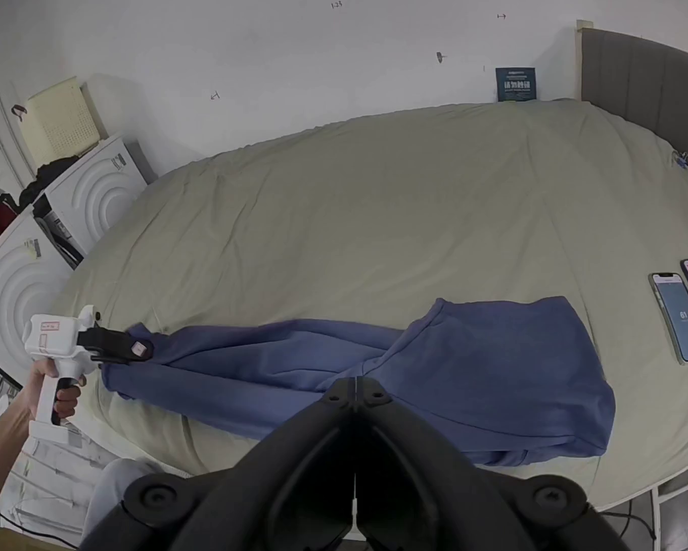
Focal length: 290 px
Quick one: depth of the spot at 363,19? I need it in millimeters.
778 mm
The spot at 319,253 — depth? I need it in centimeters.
46.4 cm
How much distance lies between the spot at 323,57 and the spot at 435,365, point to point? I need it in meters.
1.149 m
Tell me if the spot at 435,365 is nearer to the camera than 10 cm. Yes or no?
No
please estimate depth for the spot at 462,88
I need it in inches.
36.0 in
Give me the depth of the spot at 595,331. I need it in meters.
0.247 m
